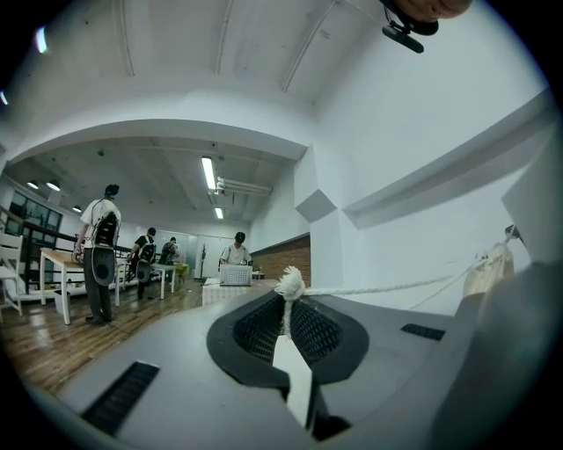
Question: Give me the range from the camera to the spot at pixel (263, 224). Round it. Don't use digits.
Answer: three hundred eighty-seven centimetres

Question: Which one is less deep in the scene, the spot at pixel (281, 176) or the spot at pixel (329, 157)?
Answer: the spot at pixel (329, 157)

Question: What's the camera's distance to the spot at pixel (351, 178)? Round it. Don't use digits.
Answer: eighty-eight centimetres

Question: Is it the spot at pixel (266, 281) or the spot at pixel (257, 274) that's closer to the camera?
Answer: the spot at pixel (266, 281)

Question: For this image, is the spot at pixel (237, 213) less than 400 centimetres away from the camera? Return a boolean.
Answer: false

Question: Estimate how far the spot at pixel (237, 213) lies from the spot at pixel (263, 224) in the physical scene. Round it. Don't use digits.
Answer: two hundred fifty-nine centimetres

